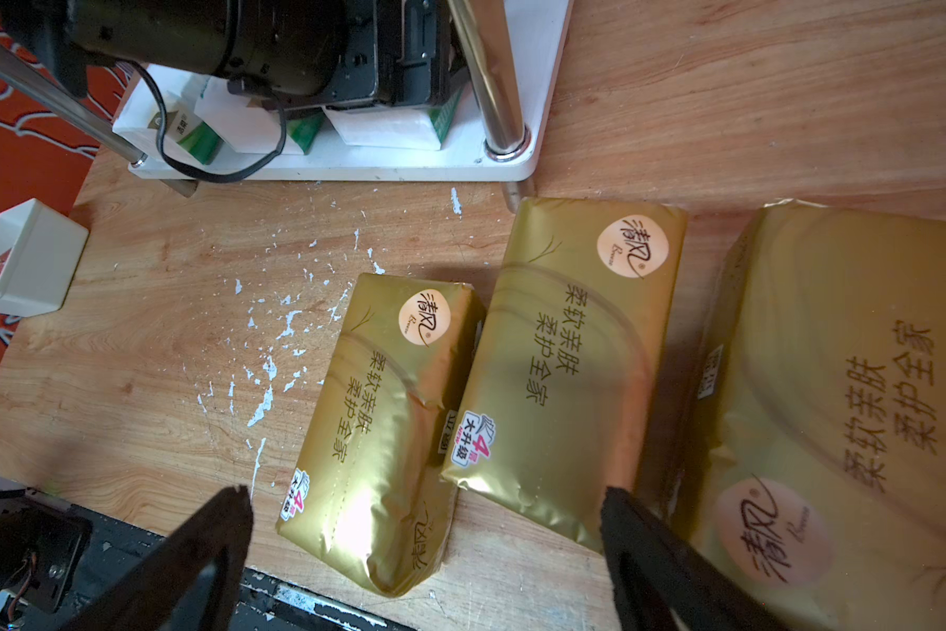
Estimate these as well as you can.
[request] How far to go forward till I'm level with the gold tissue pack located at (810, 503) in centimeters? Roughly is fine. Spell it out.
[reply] Two centimetres.
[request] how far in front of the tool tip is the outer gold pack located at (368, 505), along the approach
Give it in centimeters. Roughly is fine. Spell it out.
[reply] Six centimetres.
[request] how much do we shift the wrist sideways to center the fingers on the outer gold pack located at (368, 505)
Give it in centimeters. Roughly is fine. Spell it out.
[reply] Three centimetres left.
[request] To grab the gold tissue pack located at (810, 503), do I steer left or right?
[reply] Right.
